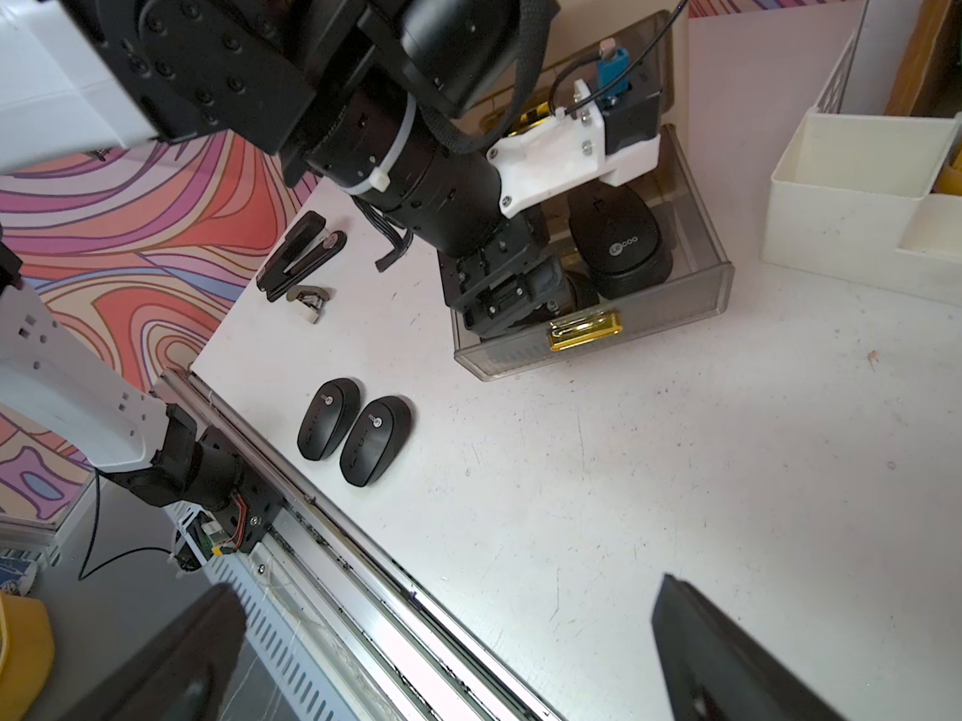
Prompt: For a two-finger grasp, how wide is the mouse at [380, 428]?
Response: About 5.6 cm.

